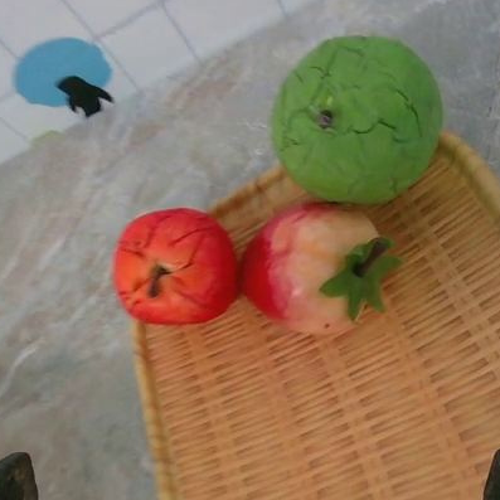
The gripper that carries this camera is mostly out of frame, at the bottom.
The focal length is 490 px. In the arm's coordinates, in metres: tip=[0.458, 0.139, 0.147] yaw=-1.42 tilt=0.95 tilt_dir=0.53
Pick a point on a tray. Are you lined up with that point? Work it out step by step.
Tray: at (373, 437)
Where the gripper would land if it went straight down: (404, 492)
Error right in the picture ≈ -0.011 m
Error up in the picture ≈ 0.022 m
Picture right, in the arm's axes = (cos(yaw), sin(yaw)) = (cos(-1.42), sin(-1.42)) = (0.150, -0.989)
Picture up, in the arm's axes = (-sin(yaw), cos(yaw)) = (0.989, 0.150)
Move = error right × picture right + error up × picture up = -0.011 × (0.150, -0.989) + 0.022 × (0.989, 0.150) = (0.020, 0.014) m
Goal = tip + move = (0.458, 0.139) + (0.020, 0.014) = (0.478, 0.153) m
Distance to move = √(0.020² + 0.014²) = 0.024 m
Lined up (within 0.02 m)? 0.024 ≥ 0.02, so no
